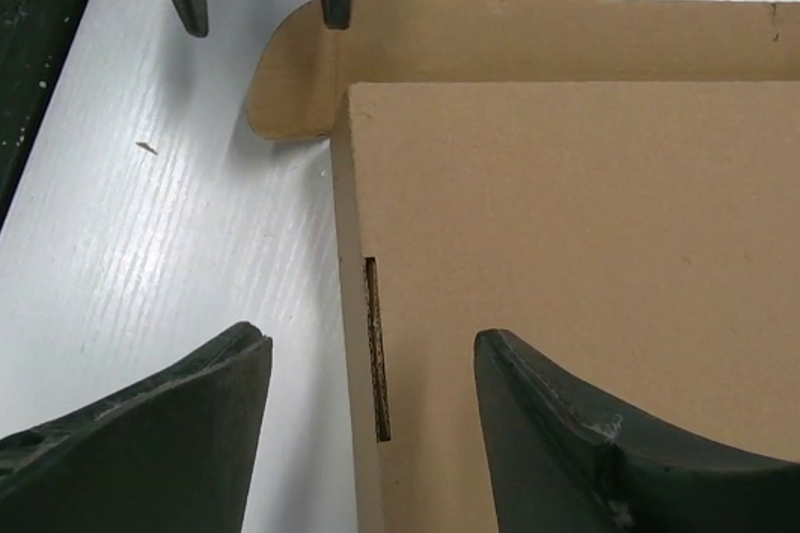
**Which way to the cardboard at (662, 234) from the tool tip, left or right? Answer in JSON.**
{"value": "right"}

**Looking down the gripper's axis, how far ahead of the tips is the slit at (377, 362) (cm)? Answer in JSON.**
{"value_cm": 1.9}

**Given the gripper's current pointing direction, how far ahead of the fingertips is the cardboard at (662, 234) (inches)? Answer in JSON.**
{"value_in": 2.6}

